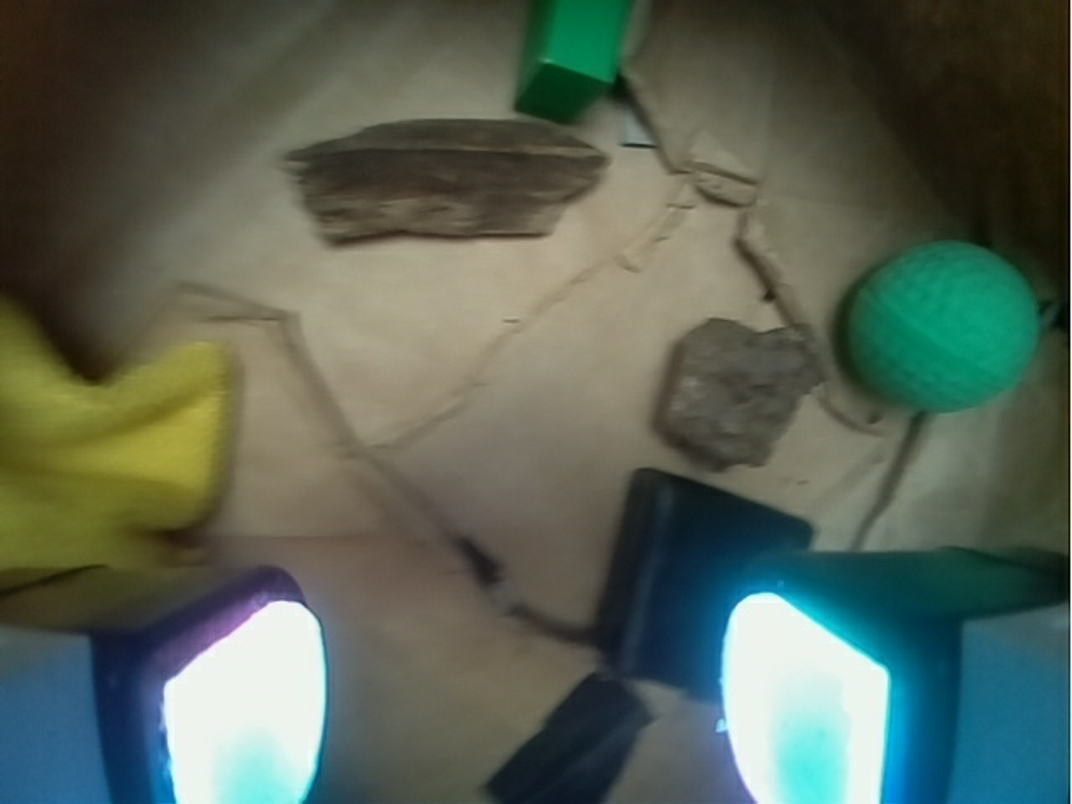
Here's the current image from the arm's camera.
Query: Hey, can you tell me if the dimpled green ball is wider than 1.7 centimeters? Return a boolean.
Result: true
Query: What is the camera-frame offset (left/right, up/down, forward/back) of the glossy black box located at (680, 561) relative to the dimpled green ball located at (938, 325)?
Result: left: 5.2 centimeters, down: 5.2 centimeters and forward: 1.4 centimeters
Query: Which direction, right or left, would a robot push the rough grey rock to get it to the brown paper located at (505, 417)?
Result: left
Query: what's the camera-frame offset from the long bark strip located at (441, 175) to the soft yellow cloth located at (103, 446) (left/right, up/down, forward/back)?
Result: left: 6.4 centimeters, down: 5.6 centimeters and back: 1.3 centimeters
